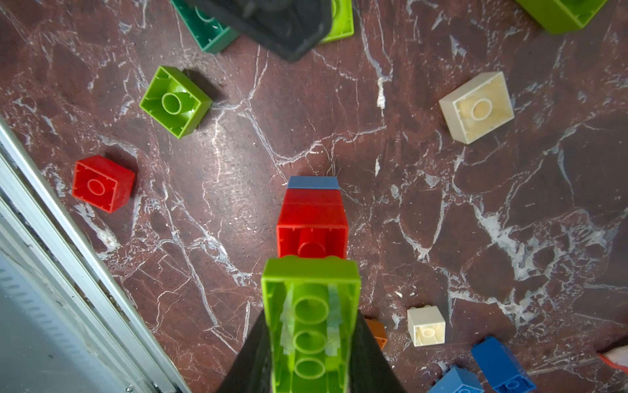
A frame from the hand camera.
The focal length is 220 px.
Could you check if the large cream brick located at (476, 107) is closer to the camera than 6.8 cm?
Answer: No
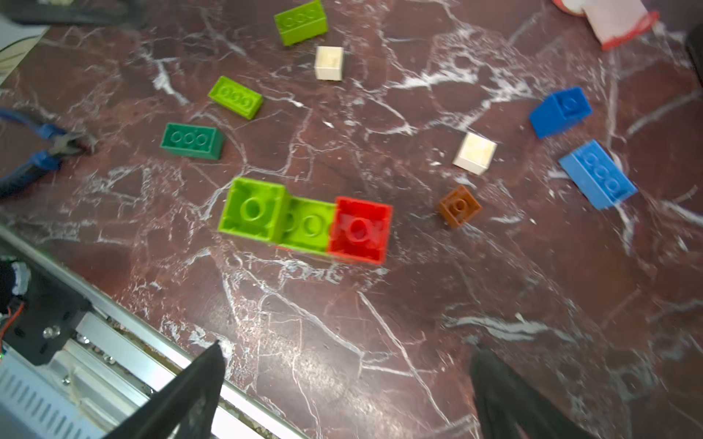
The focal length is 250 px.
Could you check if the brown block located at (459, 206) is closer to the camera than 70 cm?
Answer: Yes
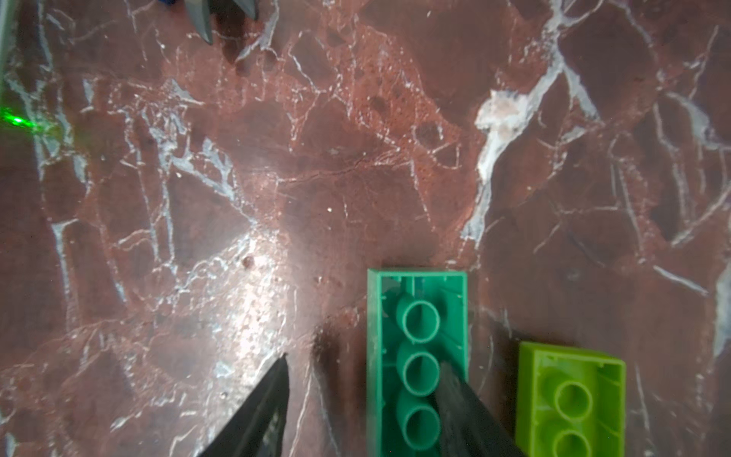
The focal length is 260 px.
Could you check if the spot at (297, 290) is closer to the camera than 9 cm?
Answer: No
